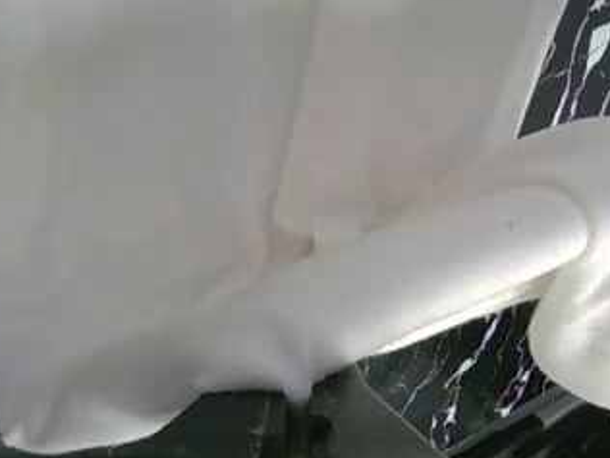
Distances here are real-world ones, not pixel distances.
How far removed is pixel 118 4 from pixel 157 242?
2.61 inches

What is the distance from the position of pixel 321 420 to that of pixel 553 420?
483mm

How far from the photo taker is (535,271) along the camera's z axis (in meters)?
0.146

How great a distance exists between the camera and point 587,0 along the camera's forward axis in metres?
0.274

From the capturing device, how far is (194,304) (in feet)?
0.719

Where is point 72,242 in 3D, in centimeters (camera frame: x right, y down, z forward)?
(-5.8, 0.3, 18.8)

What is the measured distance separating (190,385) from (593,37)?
0.803 ft

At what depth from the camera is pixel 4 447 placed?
22.3 cm

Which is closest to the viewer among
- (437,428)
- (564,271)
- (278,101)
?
(564,271)

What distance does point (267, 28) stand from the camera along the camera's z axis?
18.7 cm

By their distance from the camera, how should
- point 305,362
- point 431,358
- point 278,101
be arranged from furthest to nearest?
point 431,358, point 278,101, point 305,362

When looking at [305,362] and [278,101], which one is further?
[278,101]

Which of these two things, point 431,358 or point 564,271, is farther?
point 431,358

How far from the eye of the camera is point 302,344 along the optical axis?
0.358ft

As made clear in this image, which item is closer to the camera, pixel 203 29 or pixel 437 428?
pixel 203 29

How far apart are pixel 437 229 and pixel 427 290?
0.045 ft

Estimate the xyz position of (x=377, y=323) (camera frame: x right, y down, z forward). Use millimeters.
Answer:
(11, 15, 119)

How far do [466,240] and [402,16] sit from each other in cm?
9.9

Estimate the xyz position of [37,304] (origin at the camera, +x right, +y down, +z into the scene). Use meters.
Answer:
(-0.068, 0.019, 0.192)

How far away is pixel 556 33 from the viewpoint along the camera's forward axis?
27.3 cm

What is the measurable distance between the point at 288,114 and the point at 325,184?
2.8cm

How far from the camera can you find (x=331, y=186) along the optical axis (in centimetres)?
22.8

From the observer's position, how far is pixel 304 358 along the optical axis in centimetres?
10.8
